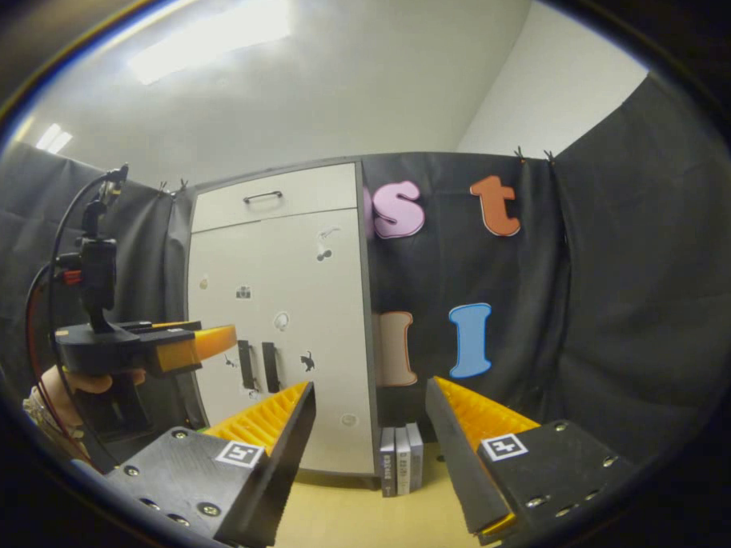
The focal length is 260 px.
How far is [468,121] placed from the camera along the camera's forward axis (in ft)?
5.942

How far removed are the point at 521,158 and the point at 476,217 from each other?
0.476 metres

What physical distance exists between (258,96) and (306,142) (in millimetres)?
747

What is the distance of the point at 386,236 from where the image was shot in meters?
0.889

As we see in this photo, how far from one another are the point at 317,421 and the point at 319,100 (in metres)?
2.173

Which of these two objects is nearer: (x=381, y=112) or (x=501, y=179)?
(x=501, y=179)

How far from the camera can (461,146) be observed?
2105 millimetres

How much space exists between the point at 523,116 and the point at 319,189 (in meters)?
1.441

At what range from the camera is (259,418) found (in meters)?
0.096

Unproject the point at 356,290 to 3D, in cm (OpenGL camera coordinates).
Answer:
(-1.9, -4.0, -56.3)

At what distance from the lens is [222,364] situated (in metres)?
0.566

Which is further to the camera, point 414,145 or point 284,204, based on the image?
point 414,145

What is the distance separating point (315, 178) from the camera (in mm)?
621

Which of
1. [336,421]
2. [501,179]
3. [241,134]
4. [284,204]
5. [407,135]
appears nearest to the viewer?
[336,421]

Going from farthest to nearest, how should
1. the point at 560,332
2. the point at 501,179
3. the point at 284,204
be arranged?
1. the point at 501,179
2. the point at 560,332
3. the point at 284,204

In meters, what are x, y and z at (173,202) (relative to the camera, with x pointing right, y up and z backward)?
(-0.985, 0.422, -0.999)

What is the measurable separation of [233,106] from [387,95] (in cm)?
118.9

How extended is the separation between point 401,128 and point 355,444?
2489 millimetres

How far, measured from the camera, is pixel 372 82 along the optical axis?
1.374m

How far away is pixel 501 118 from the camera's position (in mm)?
1315

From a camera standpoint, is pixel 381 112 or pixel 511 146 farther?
pixel 381 112

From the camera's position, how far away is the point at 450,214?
880 mm

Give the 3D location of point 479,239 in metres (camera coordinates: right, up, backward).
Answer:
(0.413, 0.142, -0.860)
